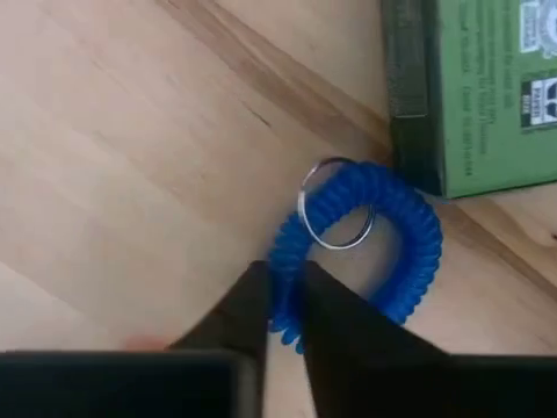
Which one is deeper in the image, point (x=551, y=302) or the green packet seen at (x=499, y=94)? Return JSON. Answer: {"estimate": "point (x=551, y=302)"}
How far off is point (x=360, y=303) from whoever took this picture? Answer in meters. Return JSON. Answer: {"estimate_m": 0.078}
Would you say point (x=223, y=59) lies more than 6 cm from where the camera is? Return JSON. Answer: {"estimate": true}
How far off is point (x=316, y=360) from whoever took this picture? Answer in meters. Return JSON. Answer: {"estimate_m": 0.083}
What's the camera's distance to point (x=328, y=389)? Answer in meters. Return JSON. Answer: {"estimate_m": 0.075}
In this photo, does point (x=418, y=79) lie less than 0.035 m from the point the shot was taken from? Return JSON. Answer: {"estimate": false}
